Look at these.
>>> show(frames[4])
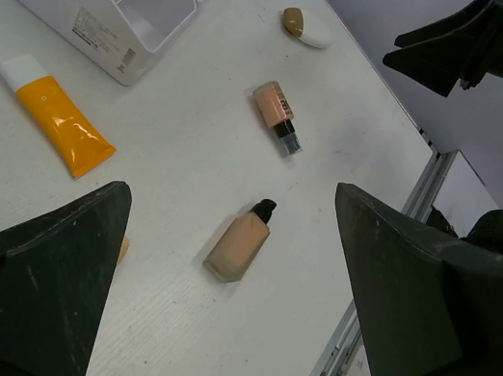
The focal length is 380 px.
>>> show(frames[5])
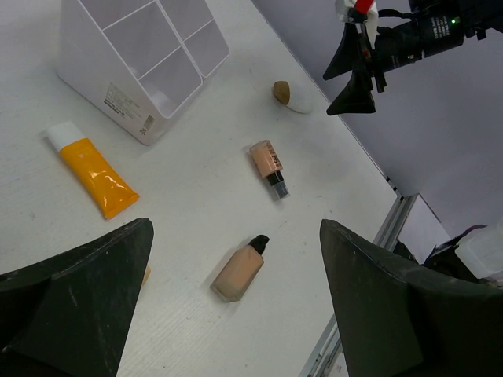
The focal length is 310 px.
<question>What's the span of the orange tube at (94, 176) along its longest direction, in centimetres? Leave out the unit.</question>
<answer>12.0</answer>
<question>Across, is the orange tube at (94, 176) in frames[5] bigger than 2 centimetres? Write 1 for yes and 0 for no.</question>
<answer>1</answer>
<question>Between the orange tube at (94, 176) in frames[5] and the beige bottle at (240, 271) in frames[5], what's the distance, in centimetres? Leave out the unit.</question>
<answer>20.0</answer>
